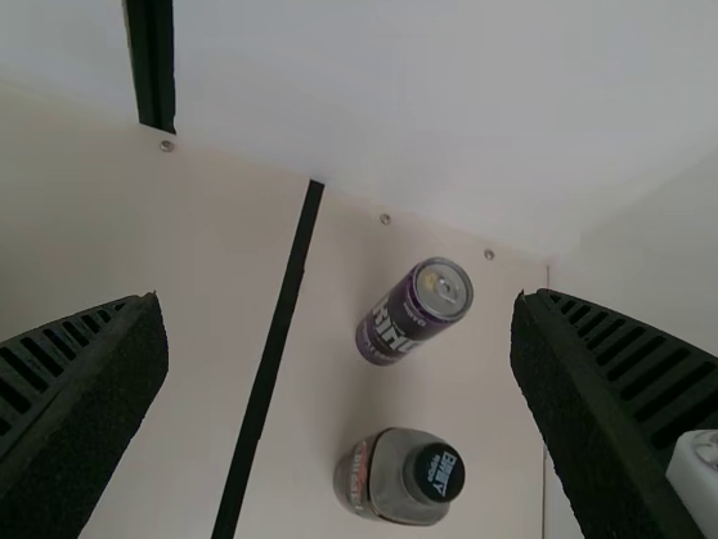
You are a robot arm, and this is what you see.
the surface at (x=265, y=292) camera range	523 millimetres
Distance (the surface at (x=483, y=499), the surface at (x=542, y=40))	427 millimetres
distance from camera to the surface at (x=278, y=475)	455 millimetres
extra depth of the surface at (x=483, y=499) over the surface at (x=542, y=40)	111 millimetres
